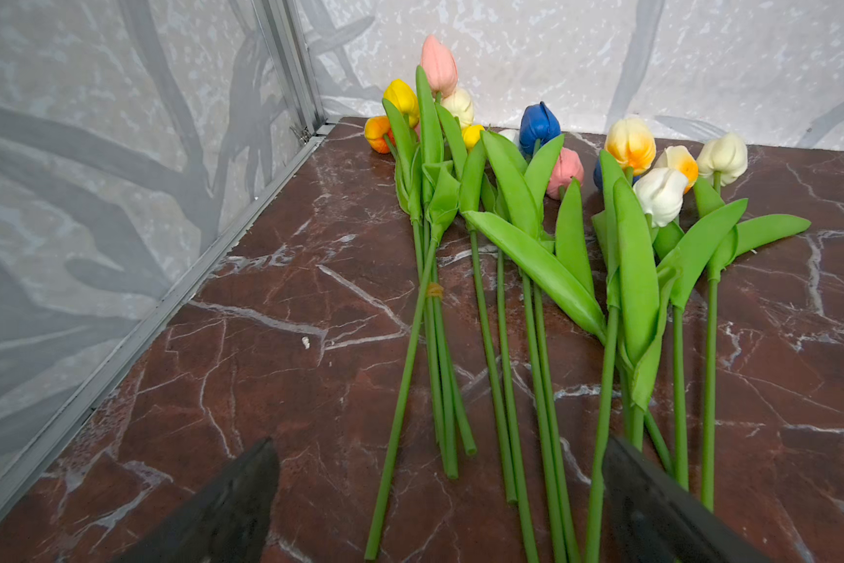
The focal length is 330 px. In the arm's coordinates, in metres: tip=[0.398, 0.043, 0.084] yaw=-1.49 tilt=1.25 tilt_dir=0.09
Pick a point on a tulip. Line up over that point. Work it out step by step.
Tulip: at (439, 66)
Going straight down, the gripper lands at: (443, 517)
Error right in the picture: about 0.004 m
Error up in the picture: about 0.287 m
Picture right, in the arm's axes = (cos(yaw), sin(yaw)) = (cos(-1.49), sin(-1.49)) = (0.081, -0.997)
Picture up, in the arm's axes = (-sin(yaw), cos(yaw)) = (0.997, 0.081)
Move = error right * picture right + error up * picture up = 0.004 * (0.081, -0.997) + 0.287 * (0.997, 0.081) = (0.286, 0.019) m
Goal = tip + move = (0.398, 0.043) + (0.286, 0.019) = (0.684, 0.062) m
Length of the move = sqrt(0.286^2 + 0.019^2) = 0.287 m
Lined up to begin with (within 0.02 m)? 0.287 >= 0.02, so no
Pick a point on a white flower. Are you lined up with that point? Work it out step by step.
White flower: at (723, 156)
Going straight down, the gripper lands at: (443, 517)
Error right in the picture: about 0.240 m
Error up in the picture: about 0.222 m
Picture right, in the arm's axes = (cos(yaw), sin(yaw)) = (cos(-1.49), sin(-1.49)) = (0.081, -0.997)
Picture up, in the arm's axes = (-sin(yaw), cos(yaw)) = (0.997, 0.081)
Move = error right * picture right + error up * picture up = 0.240 * (0.081, -0.997) + 0.222 * (0.997, 0.081) = (0.241, -0.221) m
Goal = tip + move = (0.398, 0.043) + (0.241, -0.221) = (0.639, -0.178) m
Length of the move = sqrt(0.241^2 + (-0.221)^2) = 0.327 m
Lined up (within 0.02 m)? 0.327 >= 0.02, so no
